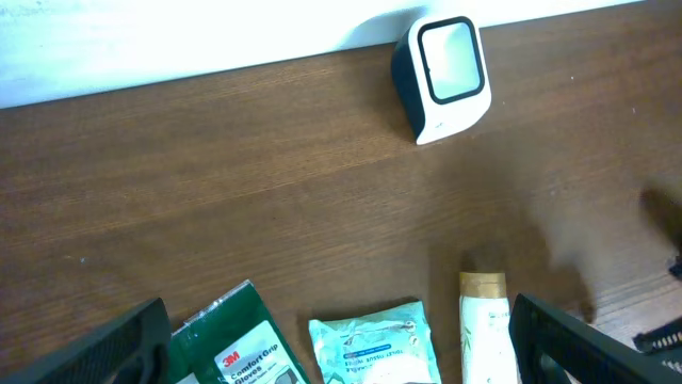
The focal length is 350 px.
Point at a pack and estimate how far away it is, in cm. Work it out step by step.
Location: (373, 348)
Endpoints: (318, 362), (430, 342)
Span in pixels = sqrt((430 - 318)^2 + (362 - 342)^2) = 114 px
True span ≈ 12.0 cm
Depth = focal length * true span / span in pixels = 350 * 12.0 / 114 = 36.8 cm
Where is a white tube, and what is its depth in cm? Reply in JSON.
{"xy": [488, 357], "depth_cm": 35.5}
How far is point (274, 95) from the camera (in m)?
0.407
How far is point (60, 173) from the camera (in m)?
0.346
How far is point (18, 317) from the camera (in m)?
0.316
